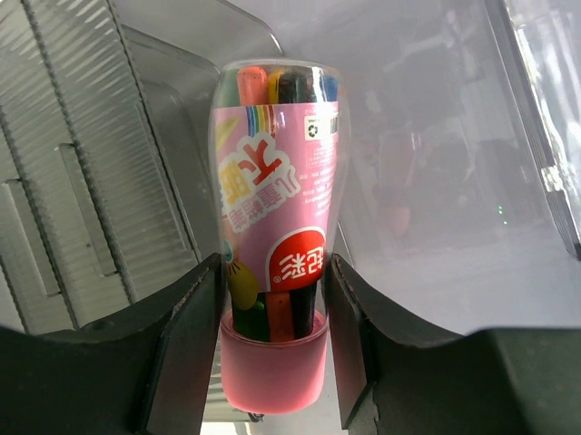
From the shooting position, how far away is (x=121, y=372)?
5.9 cm

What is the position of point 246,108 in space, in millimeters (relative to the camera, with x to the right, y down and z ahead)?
(-13, -34, 104)

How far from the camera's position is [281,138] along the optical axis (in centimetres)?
10.4

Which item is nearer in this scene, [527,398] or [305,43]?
[527,398]

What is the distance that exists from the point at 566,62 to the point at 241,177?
22.8 centimetres

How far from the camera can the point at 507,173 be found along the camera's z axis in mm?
241

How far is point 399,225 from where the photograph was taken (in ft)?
0.92

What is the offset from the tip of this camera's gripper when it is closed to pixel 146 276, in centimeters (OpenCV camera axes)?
(-6.1, 0.9, 1.7)

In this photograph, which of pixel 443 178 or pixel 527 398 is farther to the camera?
pixel 443 178

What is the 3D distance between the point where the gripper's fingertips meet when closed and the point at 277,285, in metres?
0.03

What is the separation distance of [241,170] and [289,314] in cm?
5.1

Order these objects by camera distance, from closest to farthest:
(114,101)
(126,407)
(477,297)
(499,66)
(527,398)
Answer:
(527,398), (126,407), (114,101), (499,66), (477,297)

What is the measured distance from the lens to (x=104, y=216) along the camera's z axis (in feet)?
0.56

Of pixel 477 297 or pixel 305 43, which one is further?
pixel 305 43

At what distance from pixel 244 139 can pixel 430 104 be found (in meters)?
0.20

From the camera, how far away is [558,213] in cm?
22.1

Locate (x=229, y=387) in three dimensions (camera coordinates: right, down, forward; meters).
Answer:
(-0.023, 0.063, 0.134)

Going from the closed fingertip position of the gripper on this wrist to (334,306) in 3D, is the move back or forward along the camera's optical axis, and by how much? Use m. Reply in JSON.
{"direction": "back", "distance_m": 0.025}

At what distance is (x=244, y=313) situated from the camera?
0.12m

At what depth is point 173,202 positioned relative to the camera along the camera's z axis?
0.16m

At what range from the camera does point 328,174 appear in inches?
4.56

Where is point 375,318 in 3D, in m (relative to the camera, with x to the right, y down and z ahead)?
(0.020, 0.022, 0.082)

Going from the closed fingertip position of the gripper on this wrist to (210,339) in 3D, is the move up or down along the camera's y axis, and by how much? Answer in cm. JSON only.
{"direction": "down", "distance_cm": 2.3}

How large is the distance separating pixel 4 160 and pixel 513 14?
0.31 m

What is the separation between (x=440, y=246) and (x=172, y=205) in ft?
0.66

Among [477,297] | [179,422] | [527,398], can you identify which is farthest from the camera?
[477,297]

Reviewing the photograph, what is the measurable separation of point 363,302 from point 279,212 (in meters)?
0.04
